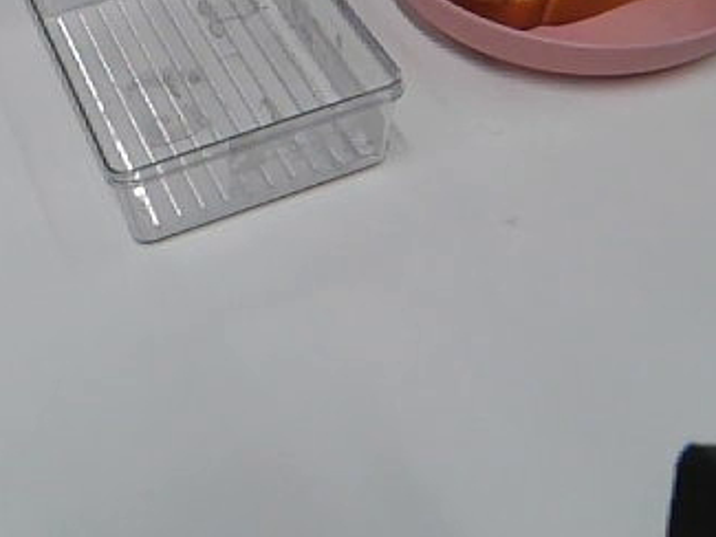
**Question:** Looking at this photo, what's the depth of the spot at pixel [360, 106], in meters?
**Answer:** 0.458 meters

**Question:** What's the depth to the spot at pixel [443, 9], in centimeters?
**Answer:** 53.3 centimeters

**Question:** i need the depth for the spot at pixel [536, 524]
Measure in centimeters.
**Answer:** 38.8 centimeters

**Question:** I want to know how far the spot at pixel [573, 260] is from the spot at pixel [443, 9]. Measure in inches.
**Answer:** 5.9 inches

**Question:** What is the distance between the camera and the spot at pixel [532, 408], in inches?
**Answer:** 16.4 inches

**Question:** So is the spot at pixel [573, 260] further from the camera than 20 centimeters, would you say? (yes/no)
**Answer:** yes

